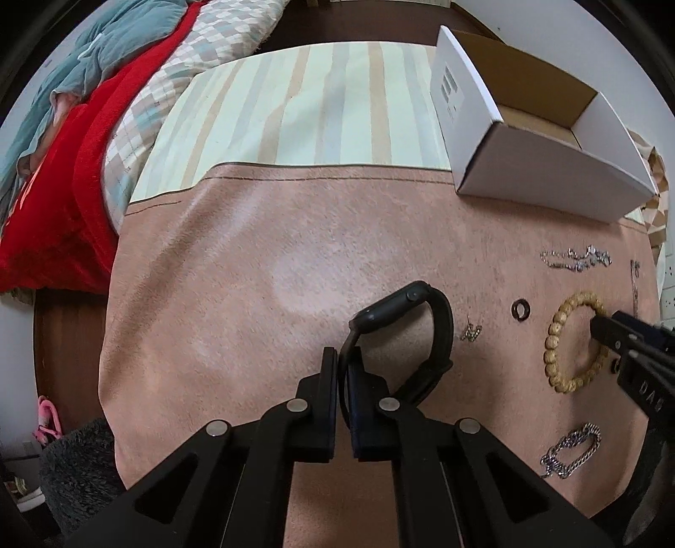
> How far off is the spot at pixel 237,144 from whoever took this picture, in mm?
~167 mm
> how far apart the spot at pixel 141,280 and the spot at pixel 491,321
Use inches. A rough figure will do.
~9 in
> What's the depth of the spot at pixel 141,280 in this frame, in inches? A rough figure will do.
~6 in
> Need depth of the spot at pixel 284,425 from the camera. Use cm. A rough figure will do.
~7 cm
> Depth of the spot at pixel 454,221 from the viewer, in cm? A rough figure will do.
~15 cm
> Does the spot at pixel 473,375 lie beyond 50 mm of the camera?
yes
